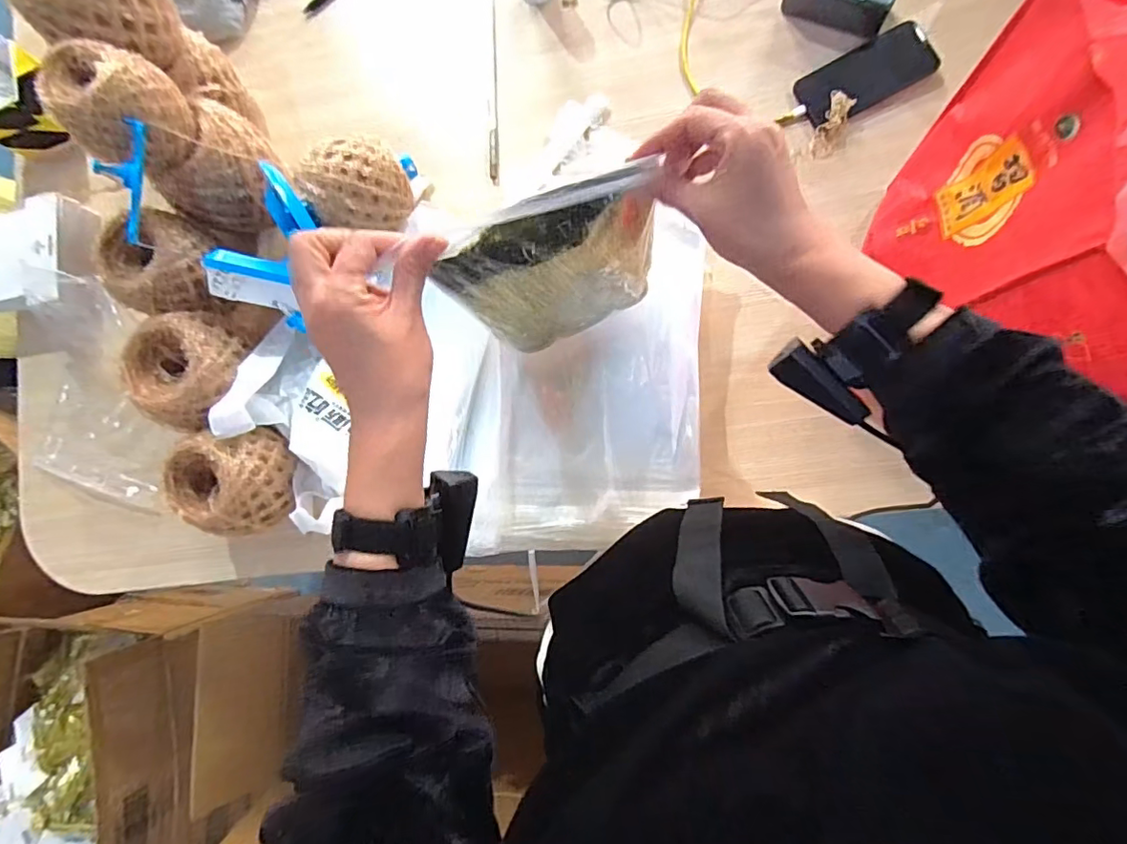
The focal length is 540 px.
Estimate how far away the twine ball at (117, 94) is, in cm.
63.1
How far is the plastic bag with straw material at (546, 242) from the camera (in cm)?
46.8
